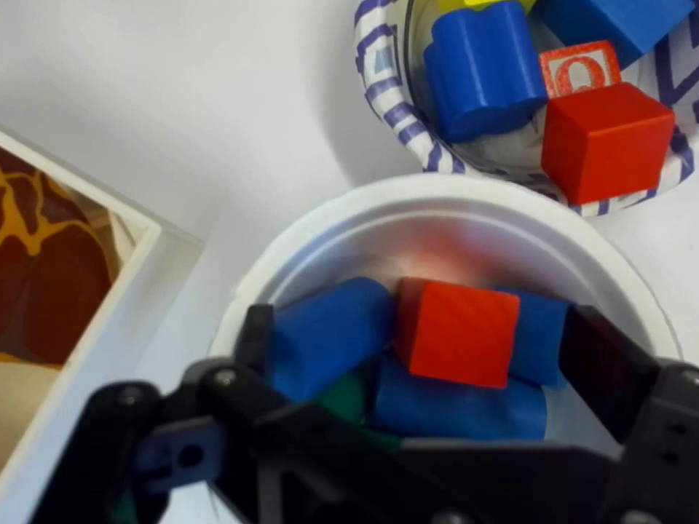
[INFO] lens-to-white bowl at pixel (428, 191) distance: 17 cm
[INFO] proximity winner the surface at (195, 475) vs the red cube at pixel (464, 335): the surface at (195, 475)
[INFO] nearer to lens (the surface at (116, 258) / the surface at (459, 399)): the surface at (459, 399)
